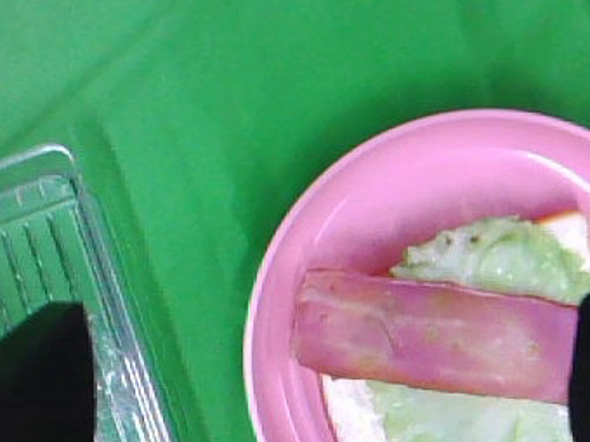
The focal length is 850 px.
Left/right offset of the bacon strip near (x=436, y=333) with respect to the end effector? Answer: 4.8 centimetres to the right
how far forward must the claw go to be level with the bacon strip near (x=436, y=333) Answer: 20.6 centimetres
